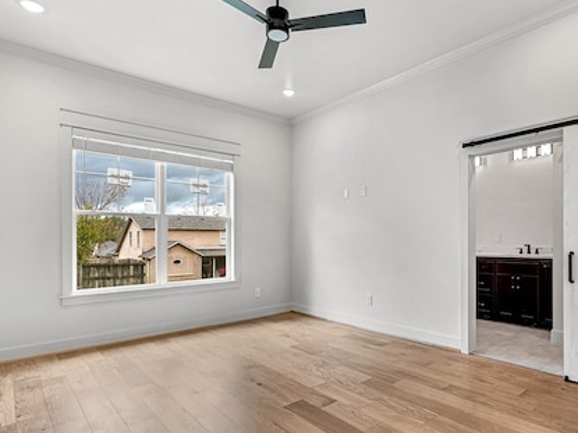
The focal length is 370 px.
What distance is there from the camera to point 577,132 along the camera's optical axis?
8.71 feet

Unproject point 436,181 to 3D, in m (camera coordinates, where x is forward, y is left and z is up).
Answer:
(3.79, -1.61, 0.37)

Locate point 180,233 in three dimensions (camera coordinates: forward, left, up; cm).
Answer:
(509, 136, -24)

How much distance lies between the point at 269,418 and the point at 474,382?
1.64 meters

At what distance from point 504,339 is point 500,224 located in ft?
7.09

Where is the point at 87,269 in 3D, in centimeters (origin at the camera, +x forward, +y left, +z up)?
(445, 218, -61)

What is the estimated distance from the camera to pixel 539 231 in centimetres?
487

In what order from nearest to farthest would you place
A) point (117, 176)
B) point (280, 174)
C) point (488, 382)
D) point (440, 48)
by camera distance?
point (488, 382) < point (440, 48) < point (117, 176) < point (280, 174)

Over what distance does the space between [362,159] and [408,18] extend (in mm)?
1847

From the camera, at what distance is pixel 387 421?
2.19 m

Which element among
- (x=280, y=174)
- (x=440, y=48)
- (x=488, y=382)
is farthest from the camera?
(x=280, y=174)

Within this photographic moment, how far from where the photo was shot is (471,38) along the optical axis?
3.38 m

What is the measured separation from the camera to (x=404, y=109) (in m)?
4.20

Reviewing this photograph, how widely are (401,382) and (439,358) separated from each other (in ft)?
2.39

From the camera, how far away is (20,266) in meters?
4.00

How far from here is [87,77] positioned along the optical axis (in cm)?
445

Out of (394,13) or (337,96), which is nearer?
(394,13)

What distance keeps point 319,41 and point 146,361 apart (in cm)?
346

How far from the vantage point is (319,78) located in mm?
4445

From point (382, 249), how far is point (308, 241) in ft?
4.80

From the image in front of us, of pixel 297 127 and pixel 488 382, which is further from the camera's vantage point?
pixel 297 127

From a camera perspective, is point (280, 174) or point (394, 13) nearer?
point (394, 13)

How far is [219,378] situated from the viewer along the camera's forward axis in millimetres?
3126
